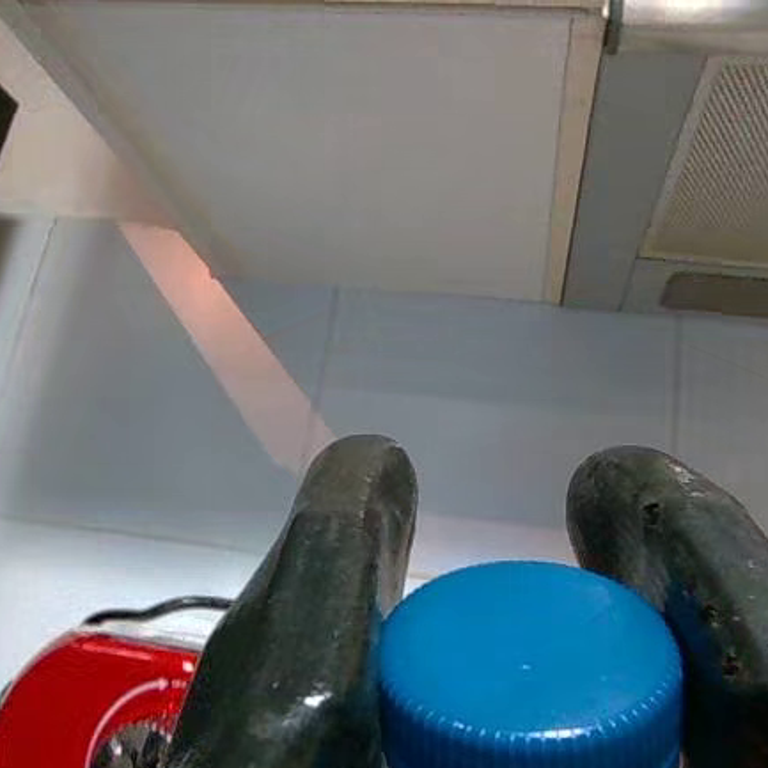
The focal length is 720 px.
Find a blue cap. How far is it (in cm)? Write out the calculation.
Pixel: (531, 674)
Edge pixels: (382, 705), (680, 705)
Apparent size = 680 − 382 = 298 px
Real size ≈ 2.5 cm
Depth = focal length × real size / apparent size = 720 × 2.5 / 298 = 6.0 cm
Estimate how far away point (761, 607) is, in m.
0.061
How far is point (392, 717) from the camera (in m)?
0.061
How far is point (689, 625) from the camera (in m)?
0.065
